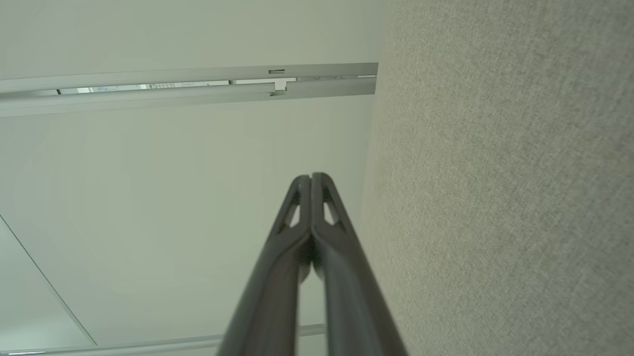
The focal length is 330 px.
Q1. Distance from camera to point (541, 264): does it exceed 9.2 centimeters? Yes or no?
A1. Yes

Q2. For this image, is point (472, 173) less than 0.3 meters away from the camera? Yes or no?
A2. Yes

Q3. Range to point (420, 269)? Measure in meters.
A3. I'd say 0.309 meters.

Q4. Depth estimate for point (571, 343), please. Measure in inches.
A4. The camera is 6.2 inches from point (571, 343).

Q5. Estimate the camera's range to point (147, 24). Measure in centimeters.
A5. 54.1 centimeters, roughly.

